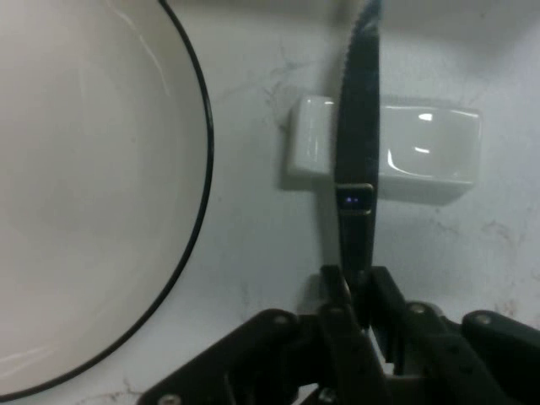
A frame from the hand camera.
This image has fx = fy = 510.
What distance is pixel column 114, row 29 from the camera at in millimeters? Answer in a sentence.
I'd say 205mm.
I'd like the distance from the camera to pixel column 72, row 13. Measure in millimeters. Tell me briefly.
Roughly 206mm from the viewpoint.
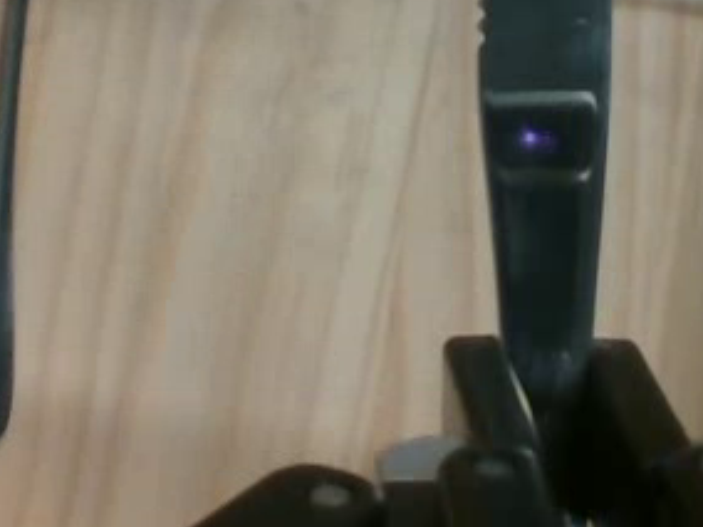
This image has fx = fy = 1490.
What distance is pixel column 367, row 55 from the camera at in millimeters? Answer in a sentence.
I'd say 377mm.
I'd like the distance from the camera to pixel column 407, row 23. Measure in millimeters. Tell me briefly.
Roughly 377mm from the viewpoint.
